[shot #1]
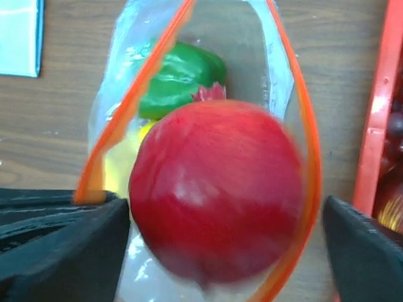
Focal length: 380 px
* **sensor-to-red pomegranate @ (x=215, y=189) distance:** 13 centimeters
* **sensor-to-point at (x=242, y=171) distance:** 13 centimeters
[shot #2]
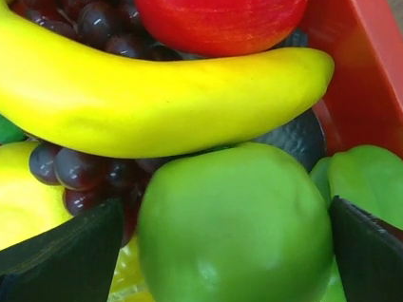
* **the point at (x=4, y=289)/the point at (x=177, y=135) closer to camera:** the point at (x=4, y=289)
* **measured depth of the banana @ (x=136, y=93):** 12 centimeters
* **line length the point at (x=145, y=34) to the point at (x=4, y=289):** 13 centimeters
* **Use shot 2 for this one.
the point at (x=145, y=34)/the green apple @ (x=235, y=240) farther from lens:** the point at (x=145, y=34)
